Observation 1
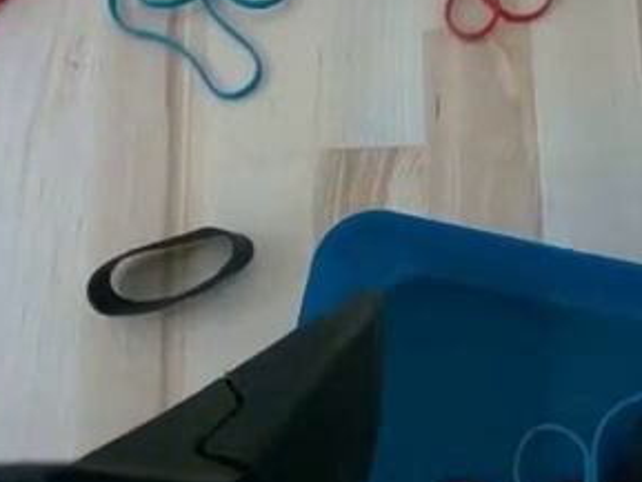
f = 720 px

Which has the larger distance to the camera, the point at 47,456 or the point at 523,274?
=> the point at 47,456
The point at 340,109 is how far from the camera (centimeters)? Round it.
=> approximately 29 cm
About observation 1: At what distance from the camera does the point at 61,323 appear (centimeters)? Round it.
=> approximately 30 cm
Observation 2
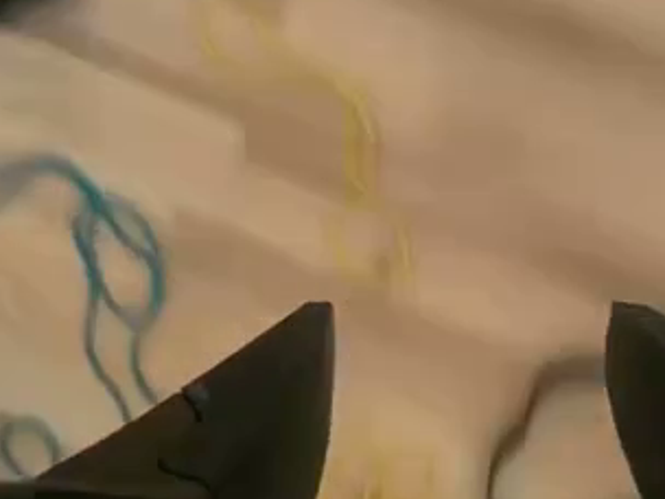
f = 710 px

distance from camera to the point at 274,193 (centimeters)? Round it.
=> approximately 30 cm
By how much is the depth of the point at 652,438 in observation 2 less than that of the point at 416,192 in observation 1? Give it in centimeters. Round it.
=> 19 cm
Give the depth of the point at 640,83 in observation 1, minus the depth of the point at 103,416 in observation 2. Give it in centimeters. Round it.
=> -9 cm
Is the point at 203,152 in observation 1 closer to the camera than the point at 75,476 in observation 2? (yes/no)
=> no
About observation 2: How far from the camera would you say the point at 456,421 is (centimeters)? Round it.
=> approximately 30 cm
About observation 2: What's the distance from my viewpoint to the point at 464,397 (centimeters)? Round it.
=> approximately 29 cm
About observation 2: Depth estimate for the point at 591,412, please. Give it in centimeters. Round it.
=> approximately 28 cm
